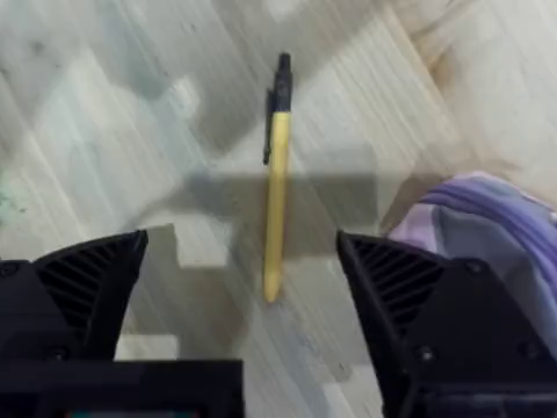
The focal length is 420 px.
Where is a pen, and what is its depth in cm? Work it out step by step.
Pixel: (274, 174)
Opposite edges: (268, 301), (282, 53)
Apparent size = √((282 - 268)² + (301 - 53)²) = 248 px
Actual size ≈ 14.9 cm
Distance from the camera = focal length × actual size / apparent size = 420 × 14.9 / 248 = 25.2 cm
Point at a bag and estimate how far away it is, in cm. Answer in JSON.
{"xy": [489, 243], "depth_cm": 19.0}
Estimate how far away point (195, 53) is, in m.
0.259
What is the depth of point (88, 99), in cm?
26.4
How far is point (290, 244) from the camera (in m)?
0.259
